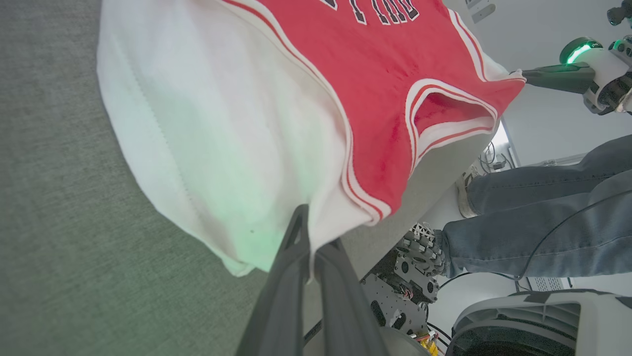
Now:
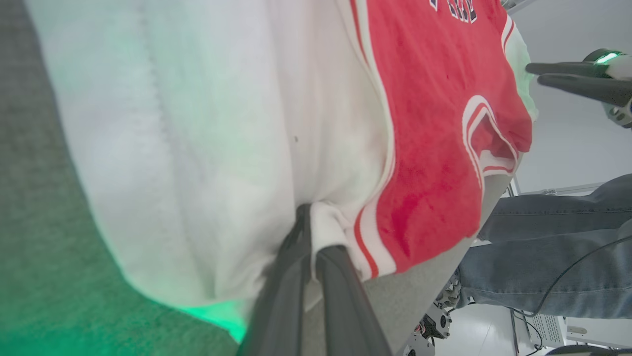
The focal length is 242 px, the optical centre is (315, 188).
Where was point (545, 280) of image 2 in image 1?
[526, 245]
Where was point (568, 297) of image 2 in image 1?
[548, 259]
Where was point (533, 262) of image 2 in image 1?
[514, 229]
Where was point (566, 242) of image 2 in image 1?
[542, 207]
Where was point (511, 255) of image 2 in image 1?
[494, 226]
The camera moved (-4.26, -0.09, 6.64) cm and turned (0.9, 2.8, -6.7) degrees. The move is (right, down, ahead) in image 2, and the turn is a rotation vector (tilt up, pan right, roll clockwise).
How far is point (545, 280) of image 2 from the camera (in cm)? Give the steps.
In image 1: (526, 245)
Lens distortion: too large to triangulate
Depth by eye ≈ 45.1 cm
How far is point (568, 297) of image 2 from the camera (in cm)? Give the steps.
In image 1: (548, 259)
Lens distortion: too large to triangulate
Depth by eye ≈ 42.6 cm
